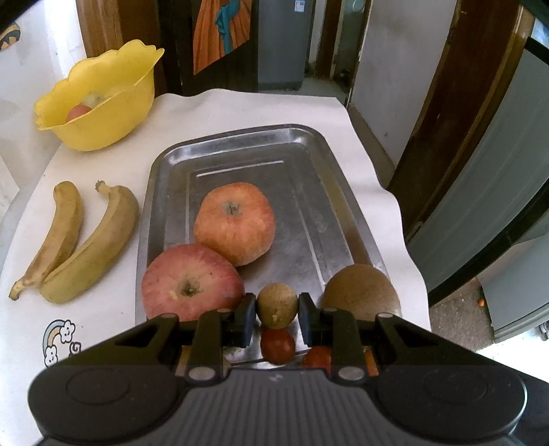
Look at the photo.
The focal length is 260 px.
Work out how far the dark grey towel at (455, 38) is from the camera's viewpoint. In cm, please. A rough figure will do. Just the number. Not in view.
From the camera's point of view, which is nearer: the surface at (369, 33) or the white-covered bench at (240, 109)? white-covered bench at (240, 109)
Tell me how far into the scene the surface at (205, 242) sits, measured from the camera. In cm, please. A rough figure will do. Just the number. 17
